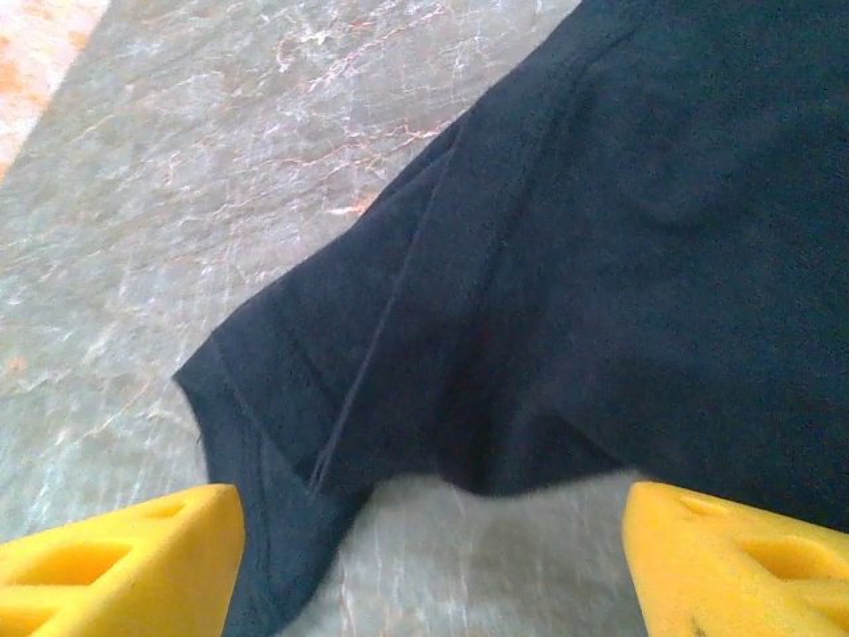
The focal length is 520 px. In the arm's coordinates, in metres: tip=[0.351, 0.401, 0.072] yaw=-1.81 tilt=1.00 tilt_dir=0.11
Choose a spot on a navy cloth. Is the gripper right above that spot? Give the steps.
Navy cloth: pixel (446, 335)
Where the gripper would land: (522, 526)
Error right in the picture ≈ -0.008 m
Error up in the picture ≈ 0.045 m
Picture right, in the arm's axes = (cos(yaw), sin(yaw)) = (cos(-1.81), sin(-1.81)) = (-0.237, -0.972)
Picture up, in the arm's axes = (-sin(yaw), cos(yaw)) = (0.972, -0.237)
Move = error right · picture right + error up · picture up = -0.008 · (-0.237, -0.972) + 0.045 · (0.972, -0.237) = (0.046, -0.003) m
New position = tip + move = (0.351, 0.401) + (0.046, -0.003) = (0.397, 0.398) m
Length of the move = √(0.046² + (-0.003)²) = 0.046 m
Lined up (within 0.02 m)? 0.046 ≥ 0.02, so no
